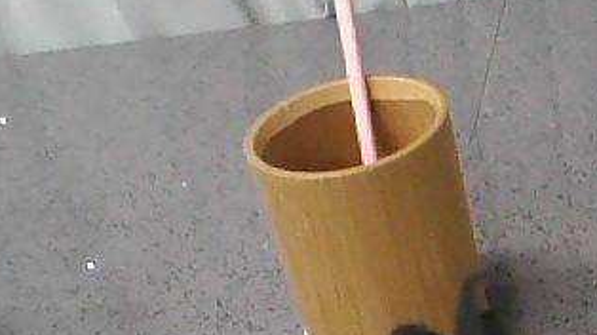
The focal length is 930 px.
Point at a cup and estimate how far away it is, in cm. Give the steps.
Position in the image: (377, 250)
Endpoints: (283, 266), (467, 205)
Apparent span = √((467 - 283)² + (266 - 205)²) = 194 px
Actual span ≈ 7.7 cm
Distance = focal length · actual span / apparent span = 930 · 7.7 / 194 = 36.9 cm
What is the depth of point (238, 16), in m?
0.854
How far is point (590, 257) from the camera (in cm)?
47.1
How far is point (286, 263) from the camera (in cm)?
37.5
